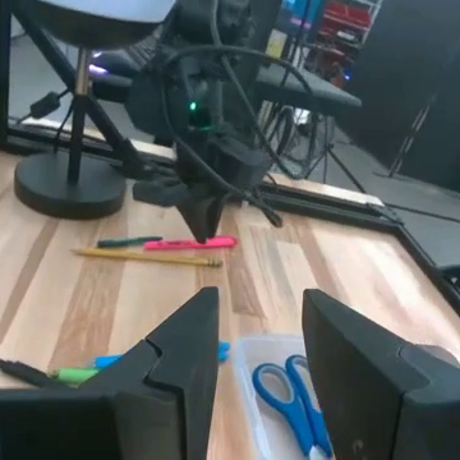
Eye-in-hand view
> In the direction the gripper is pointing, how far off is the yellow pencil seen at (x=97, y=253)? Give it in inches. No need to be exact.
14
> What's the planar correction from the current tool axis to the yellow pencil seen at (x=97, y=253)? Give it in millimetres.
left: 160, down: 142
